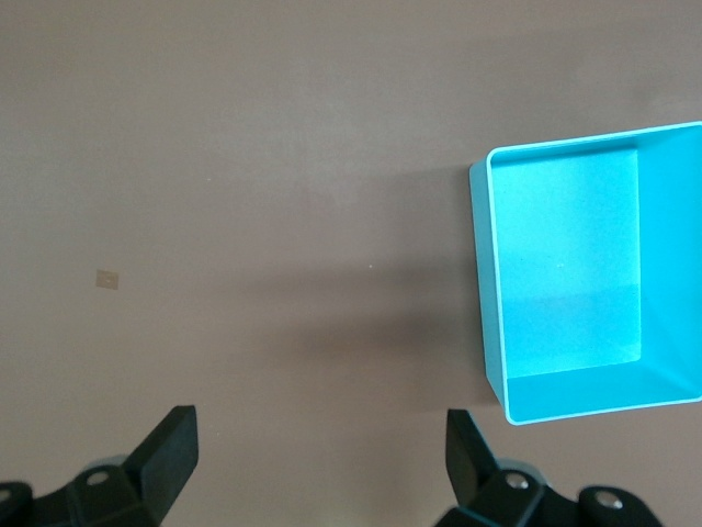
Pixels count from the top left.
From the viewpoint of this photo, the spot at pixel [37, 77] is 51.9 cm away.
From the viewpoint of this photo, the spot at pixel [473, 25] is 51.8 cm away.
The picture puts the spot at pixel [340, 444] at a depth of 60.0 cm.
Relative to the camera, the spot at pixel [438, 268] sits at a depth of 56.5 cm.
The spot at pixel [120, 447] has a depth from the camera of 59.5 cm.
